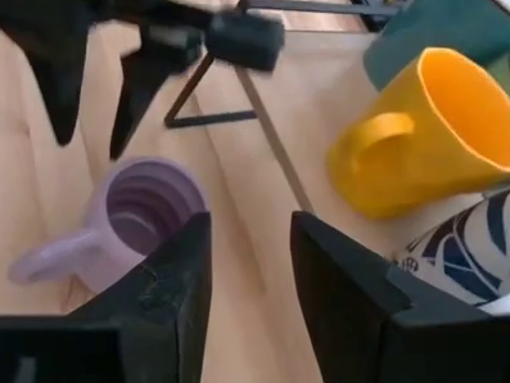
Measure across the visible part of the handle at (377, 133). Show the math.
True span ≈ 4.1 cm
Edge pixels: (349, 152), (407, 114)
Apparent span = sqrt((407 - 349)^2 + (152 - 114)^2) = 69 px
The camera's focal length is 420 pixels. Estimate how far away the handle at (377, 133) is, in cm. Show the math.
Distance from the camera = focal length * true span / apparent span = 420 * 4.1 / 69 = 25.0 cm
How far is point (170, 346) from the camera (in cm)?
5.5
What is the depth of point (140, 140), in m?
0.426
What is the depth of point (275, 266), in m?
0.419
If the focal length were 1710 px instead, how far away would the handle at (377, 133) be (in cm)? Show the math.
Distance from the camera = focal length * true span / apparent span = 1710 * 4.1 / 69 = 101.6 cm
